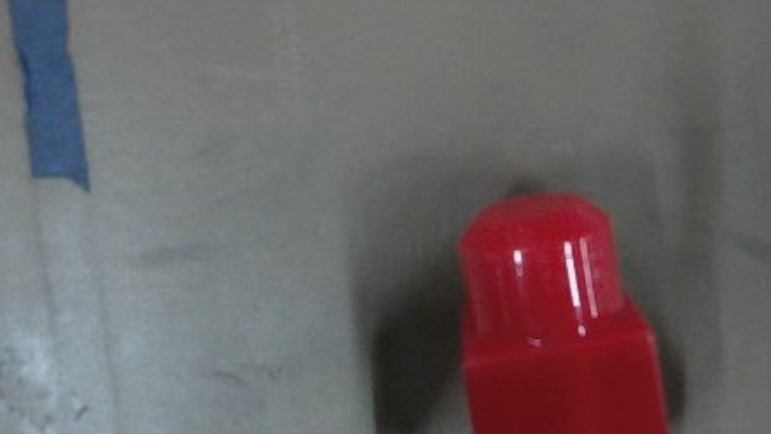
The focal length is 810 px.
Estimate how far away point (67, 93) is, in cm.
15.0
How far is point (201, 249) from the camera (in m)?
0.16
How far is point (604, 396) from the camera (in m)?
0.13
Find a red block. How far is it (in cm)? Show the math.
Pixel: (562, 373)
Opposite edges: (467, 392), (656, 361)
Apparent size = sqrt((656 - 467)^2 + (392 - 361)^2) = 192 px
Actual size: about 3.1 cm
Distance = focal length * actual size / apparent size = 810 * 3.1 / 192 = 13.1 cm
